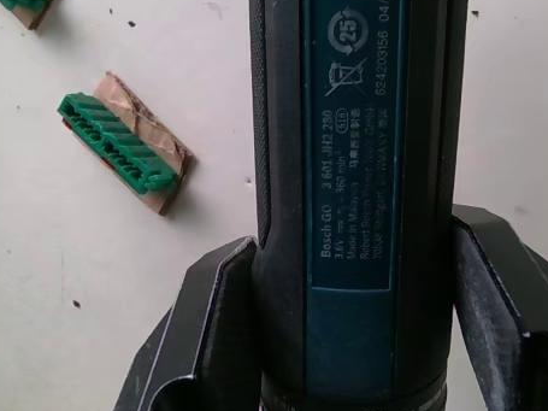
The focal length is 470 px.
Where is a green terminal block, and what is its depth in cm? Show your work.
Location: (99, 128)
Edges: (65, 96), (164, 190)
Size in pixels = √((164 − 65)² + (190 − 96)²) = 137 px
Real size ≈ 4.8 cm
Distance = focal length × real size / size in pixels = 470 × 4.8 / 137 = 16.5 cm
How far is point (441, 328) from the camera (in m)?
0.081
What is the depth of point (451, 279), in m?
0.080
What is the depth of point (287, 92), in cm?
6.8
